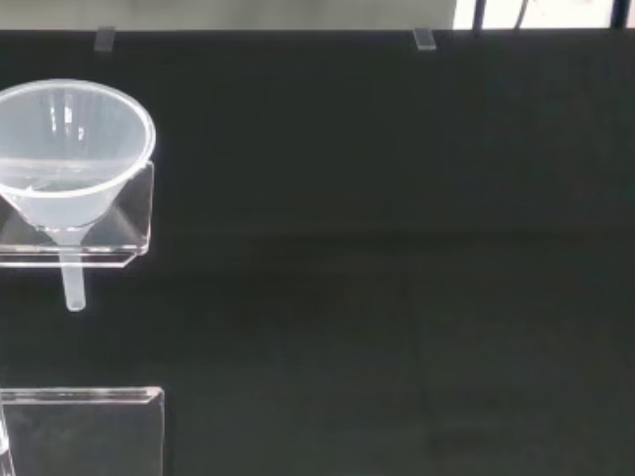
### Checking: how far is the funnel from my camera right now? Give it in centimeters. Not visible? Then just say 'NOT_FOUND'.
51.8

